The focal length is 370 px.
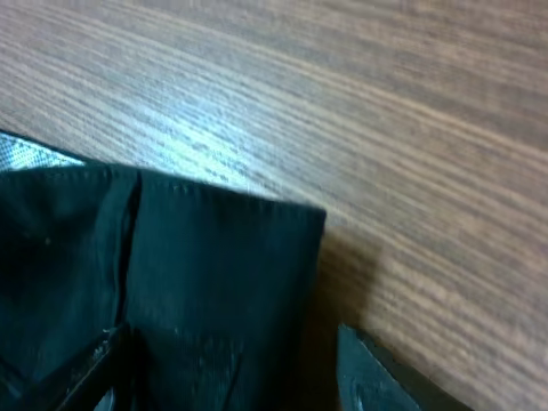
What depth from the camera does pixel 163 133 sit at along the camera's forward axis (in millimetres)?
135

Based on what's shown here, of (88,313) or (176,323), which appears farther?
(88,313)

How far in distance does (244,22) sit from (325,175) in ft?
0.22

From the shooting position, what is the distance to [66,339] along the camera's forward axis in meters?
0.12

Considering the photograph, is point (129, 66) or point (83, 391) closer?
point (83, 391)

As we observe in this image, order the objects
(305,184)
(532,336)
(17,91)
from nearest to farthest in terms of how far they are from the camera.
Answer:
(532,336)
(305,184)
(17,91)

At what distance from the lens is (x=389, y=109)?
113mm

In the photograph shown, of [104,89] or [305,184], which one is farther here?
[104,89]

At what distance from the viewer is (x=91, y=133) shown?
147 mm

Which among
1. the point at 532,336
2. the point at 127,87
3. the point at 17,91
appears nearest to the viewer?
the point at 532,336

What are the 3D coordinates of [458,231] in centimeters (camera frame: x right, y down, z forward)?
(4.8, 0.7, 10.0)

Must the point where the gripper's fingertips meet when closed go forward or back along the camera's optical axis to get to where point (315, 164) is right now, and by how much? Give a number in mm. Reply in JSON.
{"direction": "forward", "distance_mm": 21}

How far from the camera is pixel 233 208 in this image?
95 mm

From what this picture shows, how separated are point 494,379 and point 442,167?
54mm

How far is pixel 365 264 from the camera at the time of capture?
10.5 cm

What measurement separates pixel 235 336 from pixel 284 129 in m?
0.07

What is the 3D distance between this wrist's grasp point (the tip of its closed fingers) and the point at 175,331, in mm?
18

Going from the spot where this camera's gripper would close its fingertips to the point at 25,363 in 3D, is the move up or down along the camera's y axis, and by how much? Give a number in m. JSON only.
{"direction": "down", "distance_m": 0.022}

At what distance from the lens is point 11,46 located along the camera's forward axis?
0.581ft

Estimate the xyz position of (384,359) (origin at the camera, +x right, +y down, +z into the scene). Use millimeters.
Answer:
(21, 30, 74)

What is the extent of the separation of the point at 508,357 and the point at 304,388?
0.164 feet

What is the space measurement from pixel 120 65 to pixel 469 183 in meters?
0.14

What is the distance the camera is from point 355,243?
10.7cm

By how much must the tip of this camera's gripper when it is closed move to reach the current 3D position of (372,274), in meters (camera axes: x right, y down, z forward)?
(0.035, -0.016, 0.009)

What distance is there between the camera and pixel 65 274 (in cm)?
12.4

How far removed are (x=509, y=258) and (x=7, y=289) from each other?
16.2 centimetres

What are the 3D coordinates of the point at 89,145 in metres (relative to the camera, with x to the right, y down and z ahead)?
(-0.076, -0.025, 0.145)
